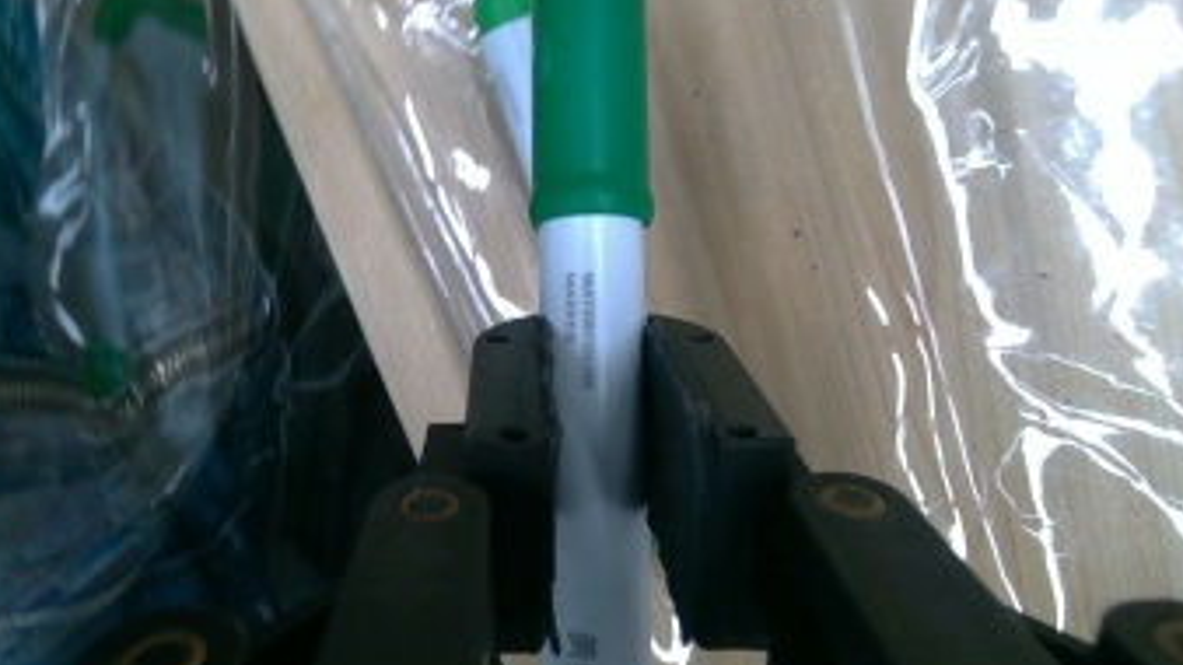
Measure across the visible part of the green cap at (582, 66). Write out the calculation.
Actual size ≈ 1.7 cm
Opposite edges: (533, 66), (645, 66)
Size in pixels = 645 - 533 = 112 px
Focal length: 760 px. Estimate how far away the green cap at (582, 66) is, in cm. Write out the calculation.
Distance from the camera = focal length * actual size / size in pixels = 760 * 1.7 / 112 = 11.5 cm
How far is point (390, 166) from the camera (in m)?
0.170
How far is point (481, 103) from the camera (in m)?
0.164
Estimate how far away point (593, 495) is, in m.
0.098
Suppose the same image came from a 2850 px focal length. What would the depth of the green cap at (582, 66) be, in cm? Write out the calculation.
Distance from the camera = focal length * actual size / size in pixels = 2850 * 1.7 / 112 = 43.3 cm
